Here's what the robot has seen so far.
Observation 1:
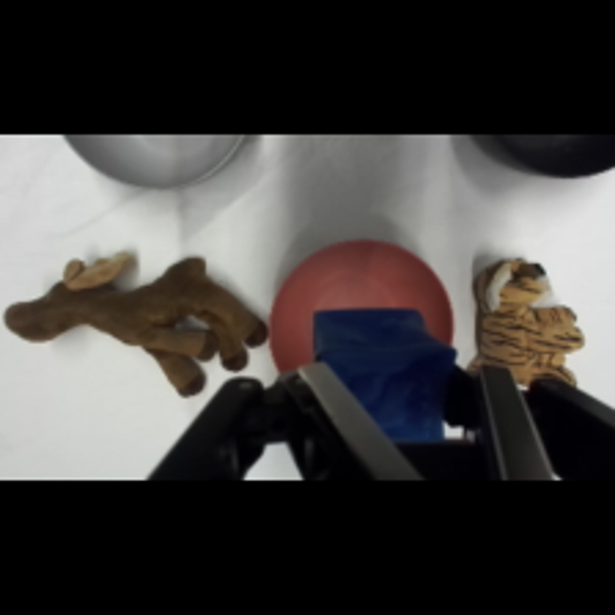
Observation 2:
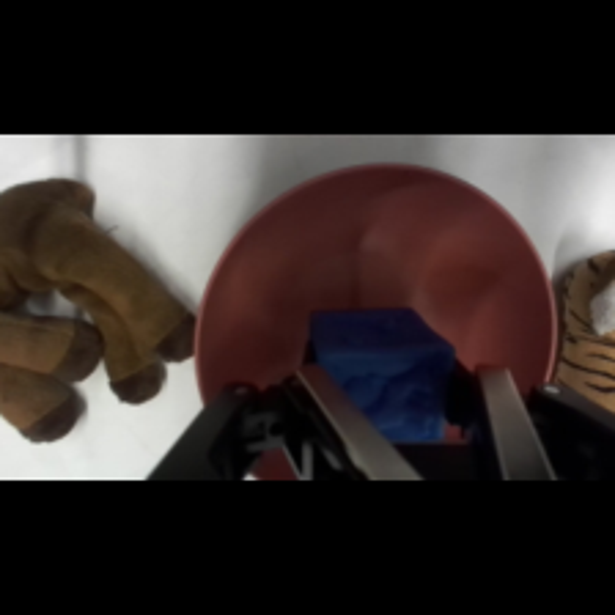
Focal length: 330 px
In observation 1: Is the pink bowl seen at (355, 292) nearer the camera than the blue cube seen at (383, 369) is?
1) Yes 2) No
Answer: 2
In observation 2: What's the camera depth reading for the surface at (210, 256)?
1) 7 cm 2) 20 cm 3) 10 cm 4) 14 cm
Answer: 2
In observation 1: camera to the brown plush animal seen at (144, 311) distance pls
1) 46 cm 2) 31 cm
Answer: 2
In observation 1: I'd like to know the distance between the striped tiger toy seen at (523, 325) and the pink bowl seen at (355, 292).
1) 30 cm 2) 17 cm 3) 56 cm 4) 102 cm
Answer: 2
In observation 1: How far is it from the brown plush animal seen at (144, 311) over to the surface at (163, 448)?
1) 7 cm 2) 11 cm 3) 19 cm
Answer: 3
